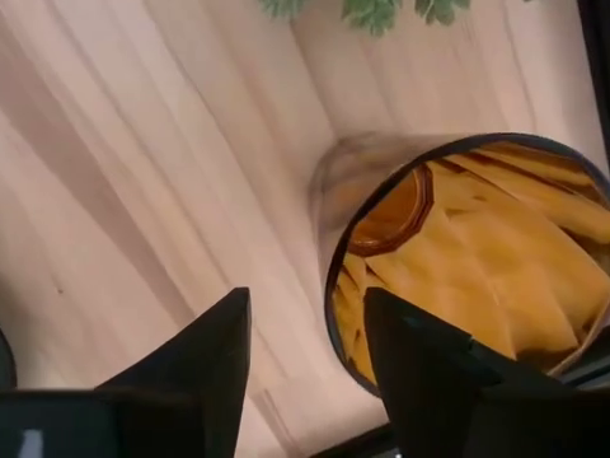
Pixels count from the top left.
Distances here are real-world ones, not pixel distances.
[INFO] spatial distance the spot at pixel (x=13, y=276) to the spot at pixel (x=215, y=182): 12.5 cm
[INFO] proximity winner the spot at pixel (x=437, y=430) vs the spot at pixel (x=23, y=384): The spot at pixel (x=437, y=430)
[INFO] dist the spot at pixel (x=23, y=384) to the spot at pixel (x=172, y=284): 11.4 cm
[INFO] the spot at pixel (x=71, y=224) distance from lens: 21.3 cm
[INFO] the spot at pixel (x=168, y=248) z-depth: 22.6 cm
